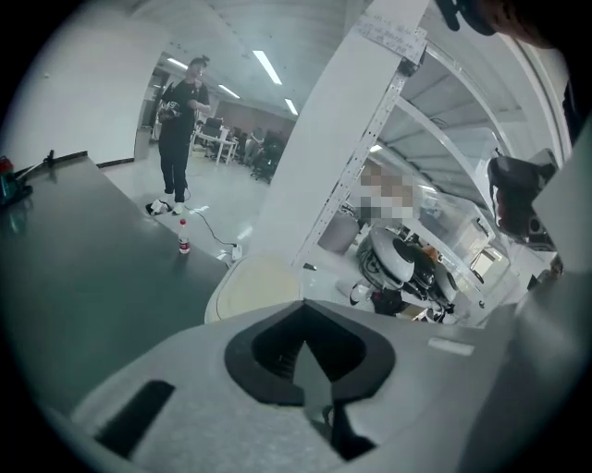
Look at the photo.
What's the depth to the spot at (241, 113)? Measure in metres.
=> I'd estimate 3.35 meters.
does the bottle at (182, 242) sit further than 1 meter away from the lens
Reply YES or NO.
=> NO.
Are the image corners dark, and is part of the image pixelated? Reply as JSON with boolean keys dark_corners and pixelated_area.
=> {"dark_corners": true, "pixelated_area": true}
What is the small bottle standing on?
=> the dark green-grey tabletop
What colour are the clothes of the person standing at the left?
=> black
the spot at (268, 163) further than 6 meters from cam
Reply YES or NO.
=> NO.
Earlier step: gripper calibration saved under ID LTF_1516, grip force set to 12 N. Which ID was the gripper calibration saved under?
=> LTF_1516
